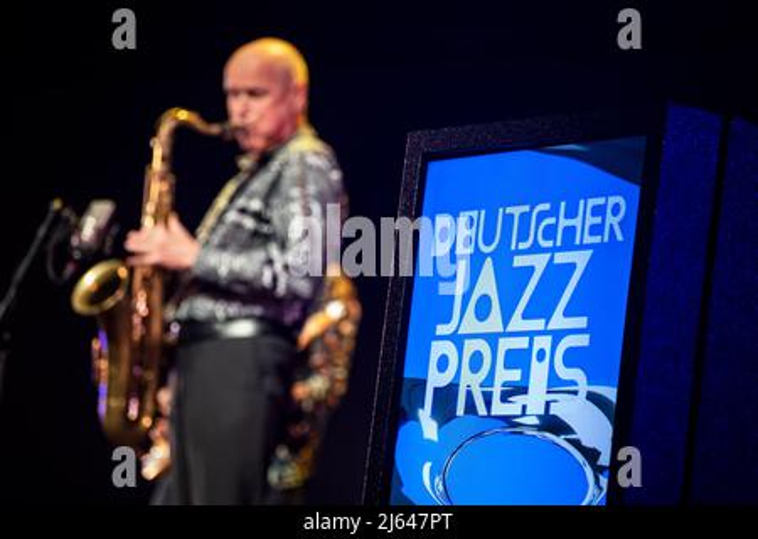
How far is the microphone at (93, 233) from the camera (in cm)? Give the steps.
Opposite edges: (98, 198), (81, 261)
Actual size across the line of sight: about 19.1 cm
Size in the image = sqrt((98 - 81)^2 + (261 - 198)^2) = 65 px
Focal length: about 1360 px
Distance from the camera = focal length * actual size / size in the image = 1360 * 19.1 / 65 = 399.6 cm
